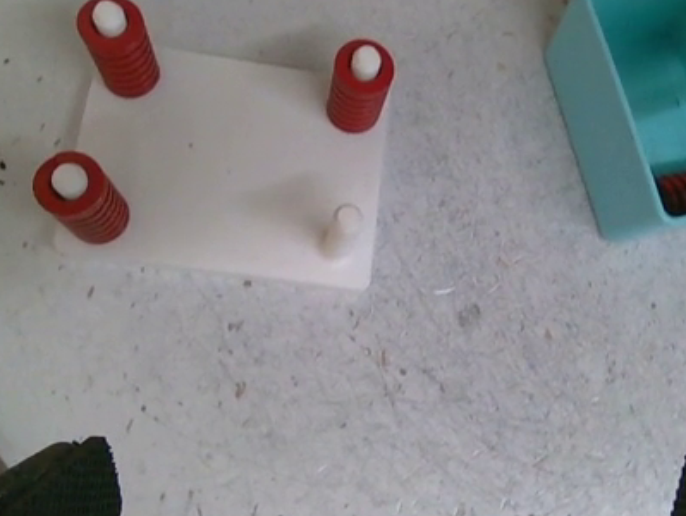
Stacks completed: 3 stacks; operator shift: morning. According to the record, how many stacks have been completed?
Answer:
3 stacks
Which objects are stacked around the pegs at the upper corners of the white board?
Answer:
Red rings
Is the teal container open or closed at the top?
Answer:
Open
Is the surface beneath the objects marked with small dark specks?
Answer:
Yes, the surface is marked with small dark specks.
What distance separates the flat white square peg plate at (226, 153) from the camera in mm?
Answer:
363
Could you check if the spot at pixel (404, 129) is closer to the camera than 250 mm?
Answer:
no
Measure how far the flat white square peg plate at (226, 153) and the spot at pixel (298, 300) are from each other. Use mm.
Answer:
87
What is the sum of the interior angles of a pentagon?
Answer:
The interior angles of a pentagon sum to 540 degrees.
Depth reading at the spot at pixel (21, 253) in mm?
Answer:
352
